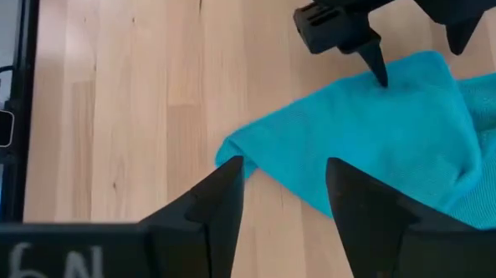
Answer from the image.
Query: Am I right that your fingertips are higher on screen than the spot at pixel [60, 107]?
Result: no
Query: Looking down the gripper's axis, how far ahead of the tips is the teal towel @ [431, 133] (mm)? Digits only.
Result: 135
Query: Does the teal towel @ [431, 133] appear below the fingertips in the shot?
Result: no
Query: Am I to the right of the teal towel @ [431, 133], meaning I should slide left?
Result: no
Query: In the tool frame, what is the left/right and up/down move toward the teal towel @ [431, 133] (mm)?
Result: right by 144, down by 36
